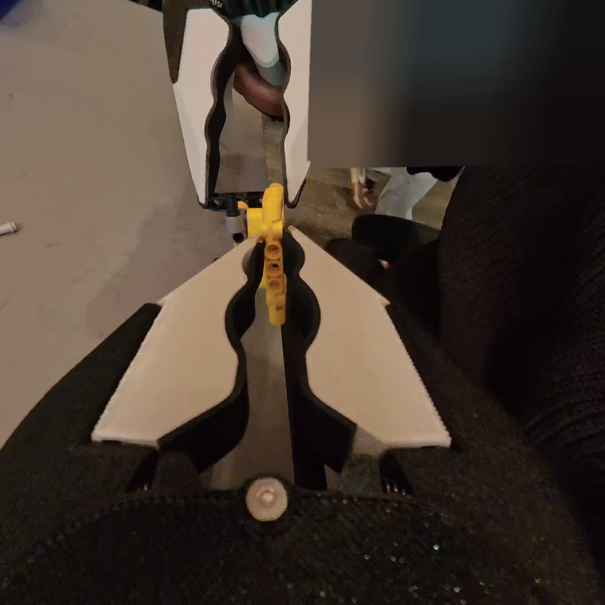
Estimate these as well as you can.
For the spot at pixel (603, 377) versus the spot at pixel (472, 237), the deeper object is the spot at pixel (472, 237).
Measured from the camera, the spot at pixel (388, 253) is 0.405 meters away.
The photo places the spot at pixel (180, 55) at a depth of 0.169 meters.
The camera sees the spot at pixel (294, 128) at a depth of 0.162 meters.
